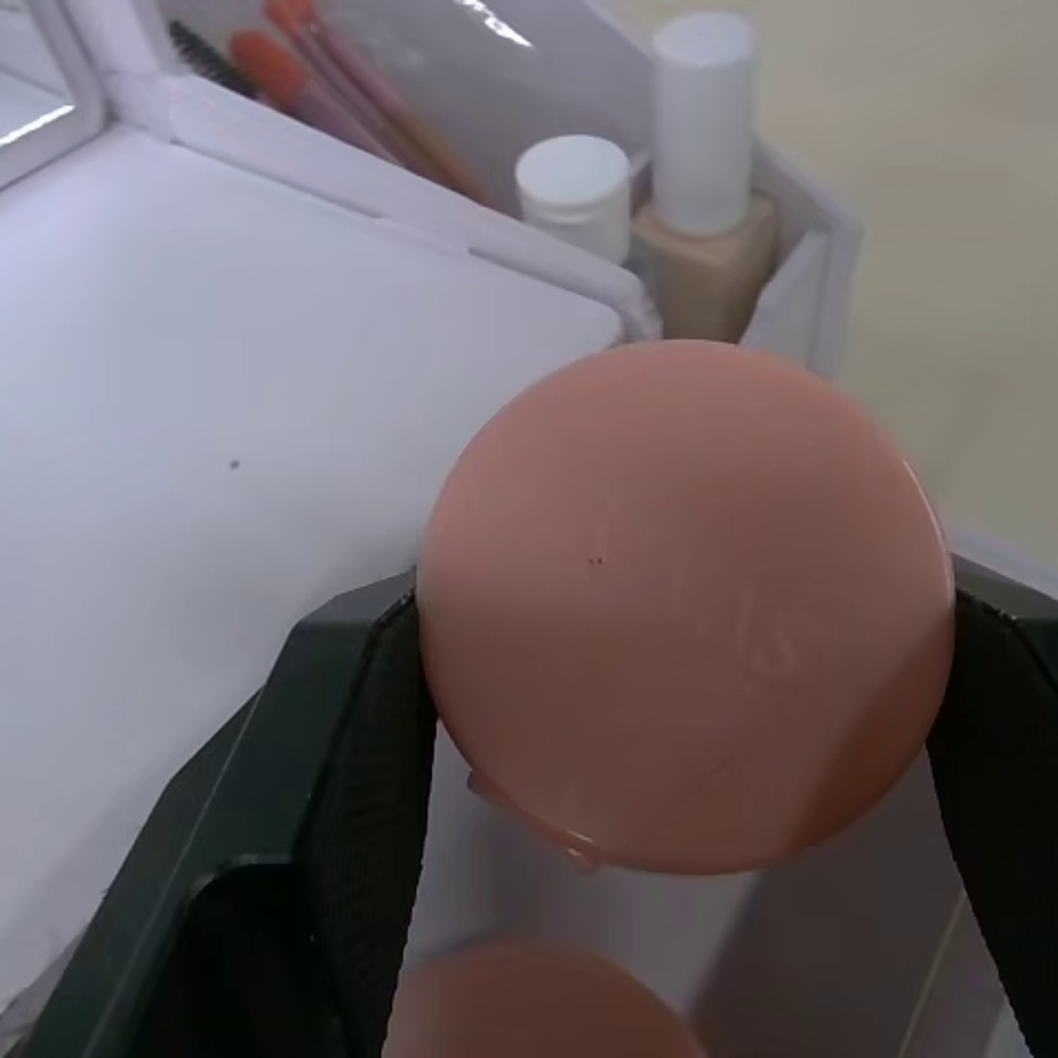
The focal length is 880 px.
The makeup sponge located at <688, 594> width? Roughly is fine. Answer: 5 cm
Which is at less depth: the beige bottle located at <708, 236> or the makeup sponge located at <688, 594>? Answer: the makeup sponge
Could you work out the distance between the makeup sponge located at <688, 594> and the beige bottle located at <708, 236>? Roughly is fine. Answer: 16 cm
